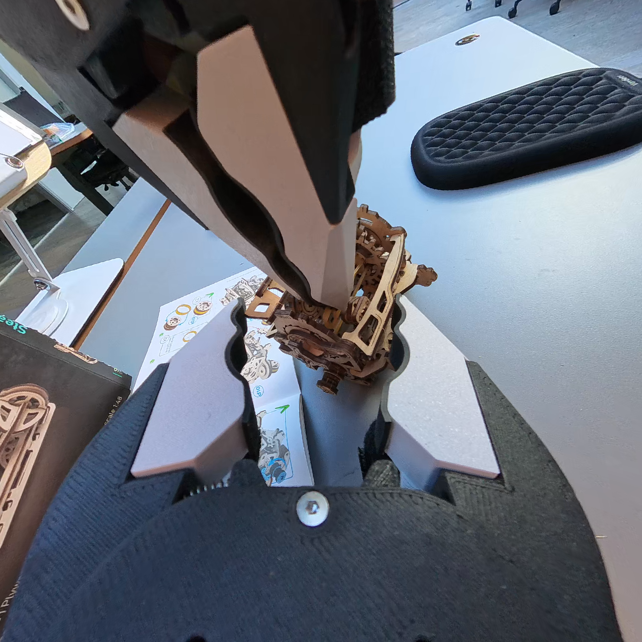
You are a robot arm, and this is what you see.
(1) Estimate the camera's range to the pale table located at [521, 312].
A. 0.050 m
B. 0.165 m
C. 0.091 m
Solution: B
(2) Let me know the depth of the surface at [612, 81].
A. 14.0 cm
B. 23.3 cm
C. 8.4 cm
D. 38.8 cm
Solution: B
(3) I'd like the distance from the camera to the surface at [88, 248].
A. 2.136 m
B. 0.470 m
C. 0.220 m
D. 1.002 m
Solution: B
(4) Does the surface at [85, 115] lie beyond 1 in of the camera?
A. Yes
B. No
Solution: A
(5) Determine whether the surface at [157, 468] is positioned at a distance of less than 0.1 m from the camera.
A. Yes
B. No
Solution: A
